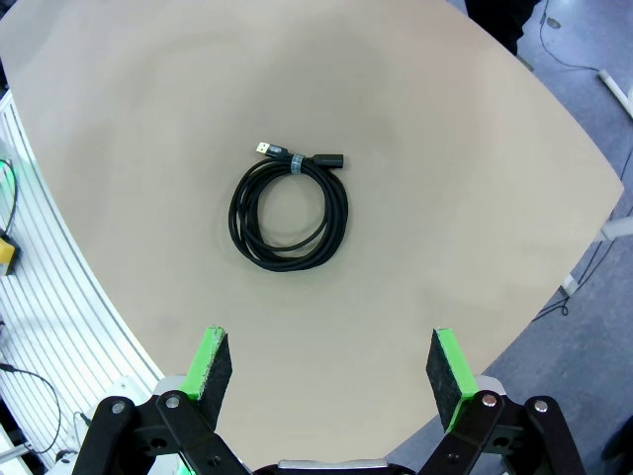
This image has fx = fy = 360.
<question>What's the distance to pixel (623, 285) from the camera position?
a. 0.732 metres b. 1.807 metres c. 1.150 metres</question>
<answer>c</answer>
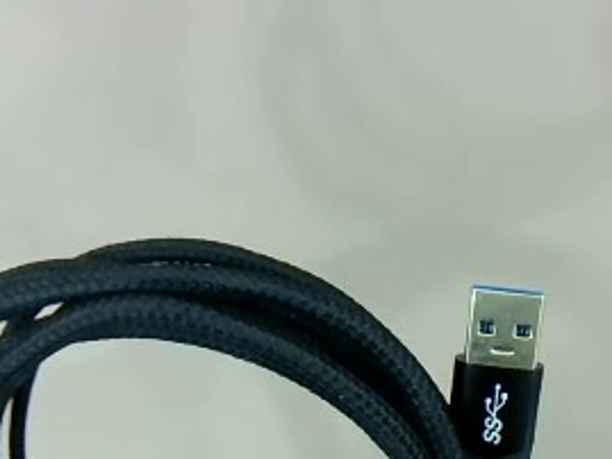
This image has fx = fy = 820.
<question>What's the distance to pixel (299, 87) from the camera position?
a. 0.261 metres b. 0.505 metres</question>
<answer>a</answer>
